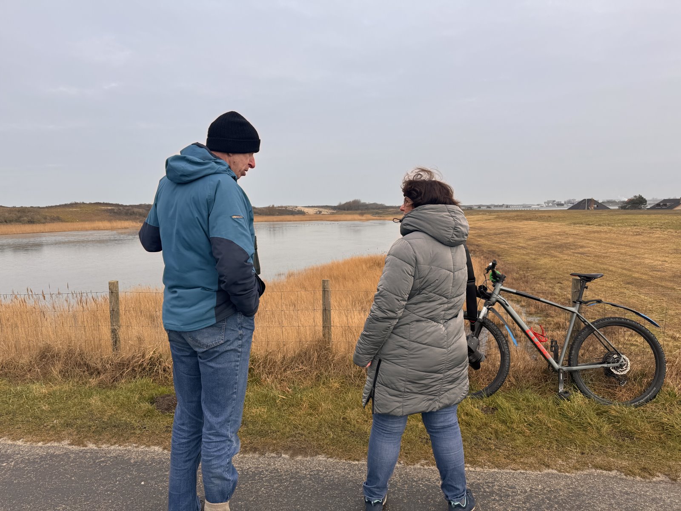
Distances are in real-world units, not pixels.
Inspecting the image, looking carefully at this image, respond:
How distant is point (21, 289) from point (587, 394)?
16.8m

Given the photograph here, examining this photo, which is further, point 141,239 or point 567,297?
point 567,297

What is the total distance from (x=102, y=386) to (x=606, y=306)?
811cm

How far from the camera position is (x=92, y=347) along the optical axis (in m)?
4.79

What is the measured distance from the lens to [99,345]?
15.8ft

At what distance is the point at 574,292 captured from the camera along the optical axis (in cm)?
390

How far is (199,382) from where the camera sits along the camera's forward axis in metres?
1.96

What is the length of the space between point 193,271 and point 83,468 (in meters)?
1.91

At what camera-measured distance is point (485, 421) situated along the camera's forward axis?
127 inches

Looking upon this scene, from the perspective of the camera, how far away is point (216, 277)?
1.80m

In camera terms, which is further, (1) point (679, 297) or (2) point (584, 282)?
(1) point (679, 297)

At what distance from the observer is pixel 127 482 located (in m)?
2.53

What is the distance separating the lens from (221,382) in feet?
6.09

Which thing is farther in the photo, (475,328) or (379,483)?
(475,328)

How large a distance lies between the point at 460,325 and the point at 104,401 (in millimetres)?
3292

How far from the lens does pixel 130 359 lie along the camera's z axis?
4.48 metres

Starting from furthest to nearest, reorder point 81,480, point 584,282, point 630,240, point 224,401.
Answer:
point 630,240, point 584,282, point 81,480, point 224,401

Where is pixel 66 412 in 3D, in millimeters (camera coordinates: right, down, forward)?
(-2339, 1337, 3502)

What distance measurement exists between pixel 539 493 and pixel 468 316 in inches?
64.1

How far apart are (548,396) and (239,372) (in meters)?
2.92

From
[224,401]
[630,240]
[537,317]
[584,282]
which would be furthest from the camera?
[630,240]

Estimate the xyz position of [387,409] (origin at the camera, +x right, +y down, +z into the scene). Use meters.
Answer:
(0.24, 0.78, 2.08)

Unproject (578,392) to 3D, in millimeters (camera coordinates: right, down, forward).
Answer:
(2059, 1183, 3551)
